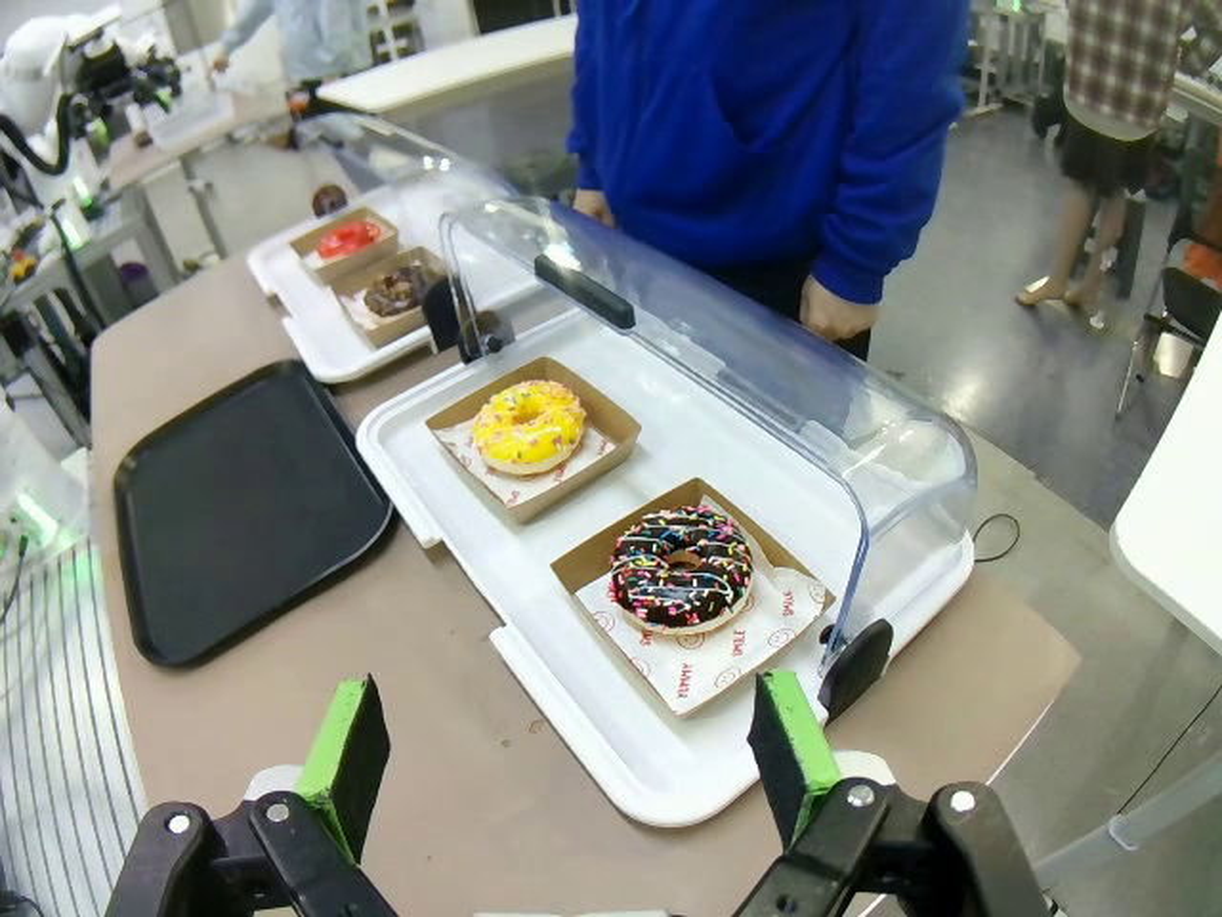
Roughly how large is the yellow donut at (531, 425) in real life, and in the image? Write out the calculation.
True size: about 9.0 cm
Opposite edges: (479, 452), (578, 403)
Size in the image = sqrt((578 - 479)^2 + (452 - 403)^2) = 110 px
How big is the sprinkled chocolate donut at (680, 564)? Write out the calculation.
True size: about 8.9 cm
Opposite edges: (613, 568), (751, 568)
Size in the image = 751 - 613 = 138 px
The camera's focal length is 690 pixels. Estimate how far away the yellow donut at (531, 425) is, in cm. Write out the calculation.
Depth = focal length * true size / size in the image = 690 * 9.0 / 110 = 56.5 cm
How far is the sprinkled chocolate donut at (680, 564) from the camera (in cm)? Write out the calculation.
Depth = focal length * true size / size in the image = 690 * 8.9 / 138 = 44.5 cm
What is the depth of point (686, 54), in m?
0.583
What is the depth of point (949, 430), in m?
0.343
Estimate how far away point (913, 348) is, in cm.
190.6
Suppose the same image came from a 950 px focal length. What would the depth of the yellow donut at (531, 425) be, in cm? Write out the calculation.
Depth = focal length * true size / size in the image = 950 * 9.0 / 110 = 77.7 cm
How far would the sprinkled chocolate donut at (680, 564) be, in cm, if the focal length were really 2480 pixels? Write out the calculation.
Depth = focal length * true size / size in the image = 2480 * 8.9 / 138 = 159.9 cm
